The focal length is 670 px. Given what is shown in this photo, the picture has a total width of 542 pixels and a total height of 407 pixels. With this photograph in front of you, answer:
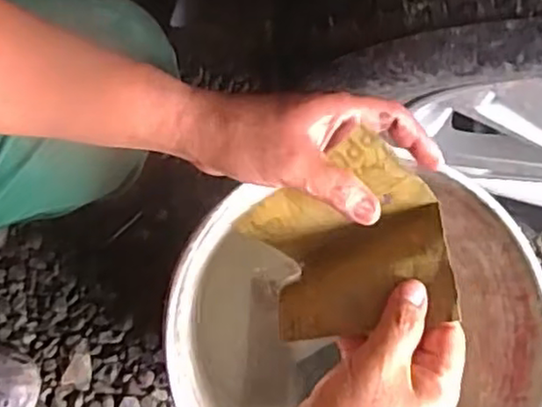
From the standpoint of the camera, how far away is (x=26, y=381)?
2.446 feet

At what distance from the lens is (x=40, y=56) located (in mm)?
394

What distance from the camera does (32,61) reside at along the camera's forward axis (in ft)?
1.29

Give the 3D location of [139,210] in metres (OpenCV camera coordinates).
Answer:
(-0.158, 0.009, 0.801)

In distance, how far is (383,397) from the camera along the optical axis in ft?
1.22

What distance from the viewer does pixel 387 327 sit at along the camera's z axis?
39.3 cm

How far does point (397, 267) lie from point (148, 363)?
45.5 cm

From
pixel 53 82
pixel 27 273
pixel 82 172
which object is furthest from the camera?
pixel 27 273

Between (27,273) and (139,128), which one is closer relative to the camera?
(139,128)

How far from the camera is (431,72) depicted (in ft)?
1.30

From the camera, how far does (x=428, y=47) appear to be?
37.5 cm

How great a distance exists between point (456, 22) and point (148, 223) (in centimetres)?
52.6

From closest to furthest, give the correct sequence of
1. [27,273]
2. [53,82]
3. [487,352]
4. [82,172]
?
[53,82] < [82,172] < [487,352] < [27,273]

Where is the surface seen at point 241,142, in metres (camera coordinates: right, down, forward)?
(-0.018, -0.036, 0.395)

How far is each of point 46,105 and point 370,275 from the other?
22.4 centimetres

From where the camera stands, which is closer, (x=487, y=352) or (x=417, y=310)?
(x=417, y=310)

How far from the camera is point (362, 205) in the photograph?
1.304 ft

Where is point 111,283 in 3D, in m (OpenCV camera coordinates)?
(-0.191, 0.096, 0.801)

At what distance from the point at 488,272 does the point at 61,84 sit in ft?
1.27

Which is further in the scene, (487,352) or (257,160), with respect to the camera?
(487,352)

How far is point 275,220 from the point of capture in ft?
1.43

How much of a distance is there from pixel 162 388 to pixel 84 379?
0.301 feet

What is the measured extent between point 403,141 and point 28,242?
540mm
